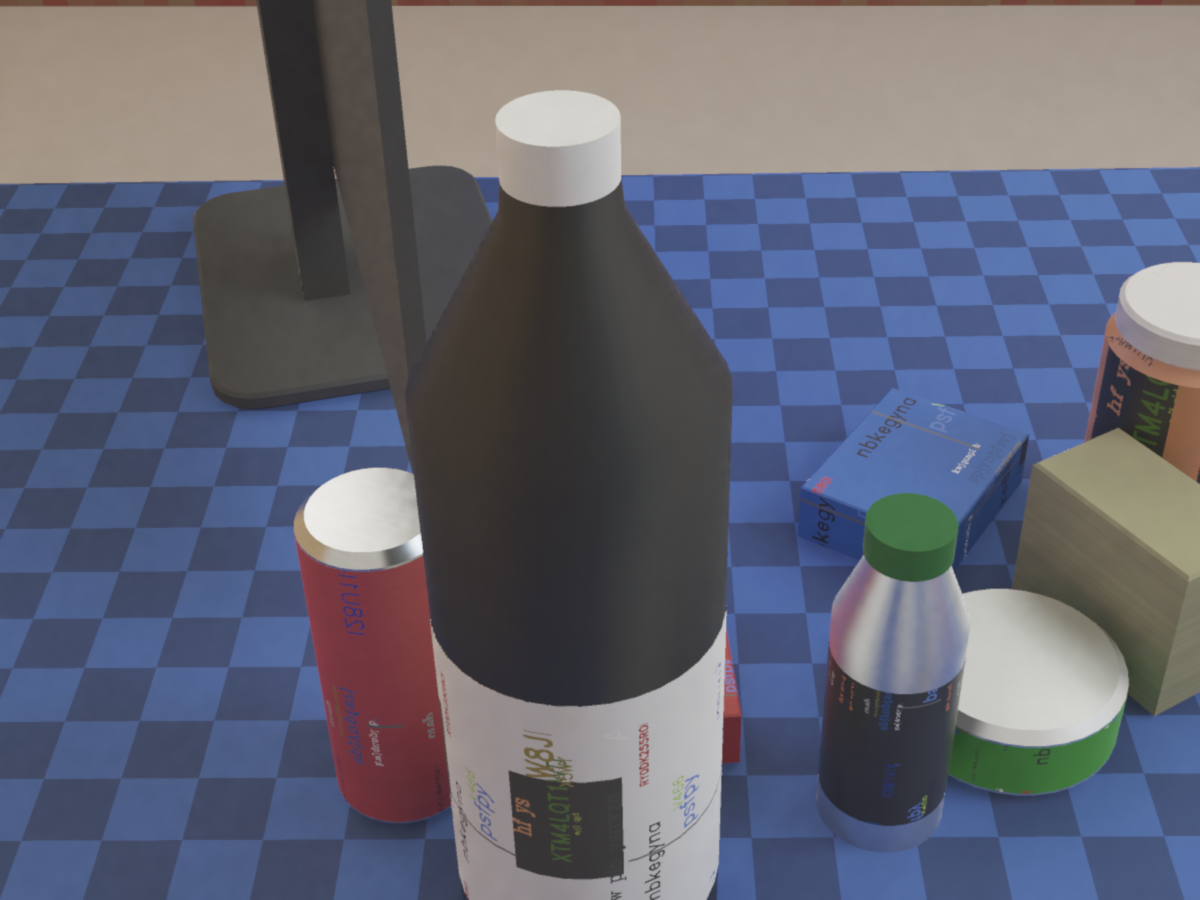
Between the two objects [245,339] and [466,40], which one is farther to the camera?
[466,40]

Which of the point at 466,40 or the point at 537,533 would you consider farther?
the point at 466,40

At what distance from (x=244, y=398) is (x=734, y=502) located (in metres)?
0.253

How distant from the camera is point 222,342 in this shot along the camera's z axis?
2.865 ft

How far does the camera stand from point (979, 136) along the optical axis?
284.9 cm

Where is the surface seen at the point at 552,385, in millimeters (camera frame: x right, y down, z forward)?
(-12, -16, 409)

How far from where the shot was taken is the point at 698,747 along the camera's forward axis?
49.5 cm

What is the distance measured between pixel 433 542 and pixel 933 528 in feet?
0.586

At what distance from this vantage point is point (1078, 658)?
639mm

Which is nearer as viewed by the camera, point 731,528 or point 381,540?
point 381,540

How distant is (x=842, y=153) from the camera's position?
281.1 cm

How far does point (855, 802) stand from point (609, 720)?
0.558 feet

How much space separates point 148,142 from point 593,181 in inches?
105.02

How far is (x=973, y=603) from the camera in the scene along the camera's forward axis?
66.5cm

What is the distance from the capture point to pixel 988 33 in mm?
3187

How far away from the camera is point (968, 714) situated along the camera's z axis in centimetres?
61.7

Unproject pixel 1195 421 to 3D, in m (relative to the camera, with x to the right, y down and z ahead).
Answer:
(0.240, -0.011, 0.672)
